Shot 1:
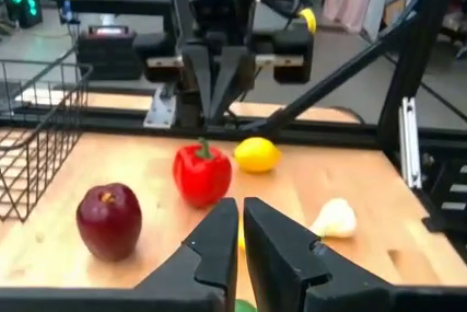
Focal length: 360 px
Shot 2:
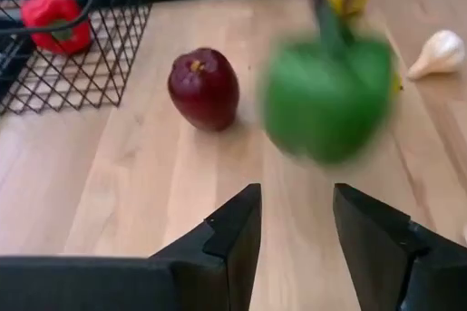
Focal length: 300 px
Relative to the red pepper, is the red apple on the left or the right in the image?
Right

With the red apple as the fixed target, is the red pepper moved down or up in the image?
Down

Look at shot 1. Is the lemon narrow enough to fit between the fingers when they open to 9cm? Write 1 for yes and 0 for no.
1

